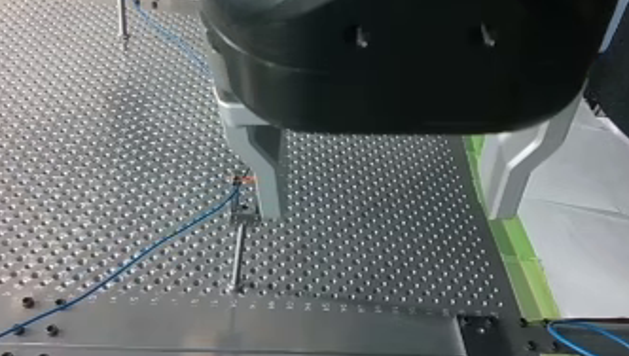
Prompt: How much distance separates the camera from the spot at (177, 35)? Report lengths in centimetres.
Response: The spot at (177, 35) sits about 98.1 centimetres away.

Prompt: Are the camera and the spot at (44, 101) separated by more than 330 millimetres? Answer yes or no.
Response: Yes

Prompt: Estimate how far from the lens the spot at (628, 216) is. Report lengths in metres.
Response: I'd estimate 0.833 metres.

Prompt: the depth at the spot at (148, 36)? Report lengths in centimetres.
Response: About 96.4 centimetres from the camera.

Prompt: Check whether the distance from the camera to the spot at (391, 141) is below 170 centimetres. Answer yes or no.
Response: Yes

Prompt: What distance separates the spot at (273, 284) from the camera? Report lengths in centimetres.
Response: Its depth is about 64.0 centimetres.

